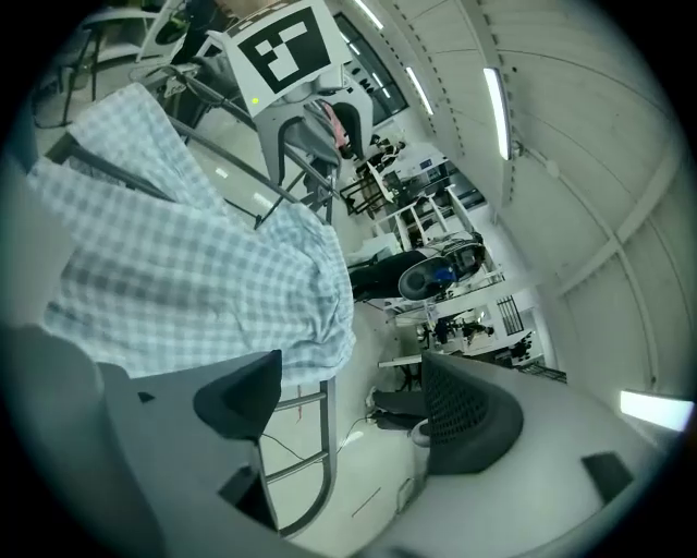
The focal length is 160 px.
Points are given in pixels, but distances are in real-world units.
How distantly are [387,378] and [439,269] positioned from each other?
66.07 inches

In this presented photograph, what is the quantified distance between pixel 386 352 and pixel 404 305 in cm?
111.3

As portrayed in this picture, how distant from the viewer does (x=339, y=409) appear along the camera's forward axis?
120.0cm

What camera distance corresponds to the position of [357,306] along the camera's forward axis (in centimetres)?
206.0

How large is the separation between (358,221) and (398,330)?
7.397ft

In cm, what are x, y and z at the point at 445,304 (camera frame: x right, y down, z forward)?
(169.8, 53.3, 261.9)

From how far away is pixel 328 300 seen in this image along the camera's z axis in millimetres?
279

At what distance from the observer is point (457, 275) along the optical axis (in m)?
1.255

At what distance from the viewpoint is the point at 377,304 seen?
255.9 cm

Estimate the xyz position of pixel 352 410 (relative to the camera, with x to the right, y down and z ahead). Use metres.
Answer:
(0.027, 1.306, 1.308)

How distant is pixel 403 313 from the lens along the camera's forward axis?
9.898 feet

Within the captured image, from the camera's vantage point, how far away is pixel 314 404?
1.041 meters

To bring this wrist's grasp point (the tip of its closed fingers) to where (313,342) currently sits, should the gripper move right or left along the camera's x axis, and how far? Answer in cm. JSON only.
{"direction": "left", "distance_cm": 5.0}

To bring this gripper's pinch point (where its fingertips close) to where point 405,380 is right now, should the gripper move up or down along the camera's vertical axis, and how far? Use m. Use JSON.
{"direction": "down", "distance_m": 1.686}

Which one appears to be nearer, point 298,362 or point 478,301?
point 298,362

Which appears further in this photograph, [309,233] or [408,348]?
[408,348]

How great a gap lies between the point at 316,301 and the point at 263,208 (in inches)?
55.84

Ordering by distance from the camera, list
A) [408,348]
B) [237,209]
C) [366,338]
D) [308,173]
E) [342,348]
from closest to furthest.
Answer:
[342,348], [308,173], [237,209], [366,338], [408,348]

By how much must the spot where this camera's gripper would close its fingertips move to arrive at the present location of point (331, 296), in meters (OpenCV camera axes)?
(-0.024, -0.014, 0.176)

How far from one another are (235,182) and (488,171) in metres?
4.257

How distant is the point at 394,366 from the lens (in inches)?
91.33

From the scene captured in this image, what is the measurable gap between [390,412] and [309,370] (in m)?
1.823

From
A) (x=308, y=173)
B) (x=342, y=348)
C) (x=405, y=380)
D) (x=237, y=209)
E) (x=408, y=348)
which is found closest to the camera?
(x=342, y=348)

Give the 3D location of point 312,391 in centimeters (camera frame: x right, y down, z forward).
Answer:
(-28.6, 89.6, 107.8)

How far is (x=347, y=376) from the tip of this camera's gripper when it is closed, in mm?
1649

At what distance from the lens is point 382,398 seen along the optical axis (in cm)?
147.4

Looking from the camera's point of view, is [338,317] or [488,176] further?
[488,176]
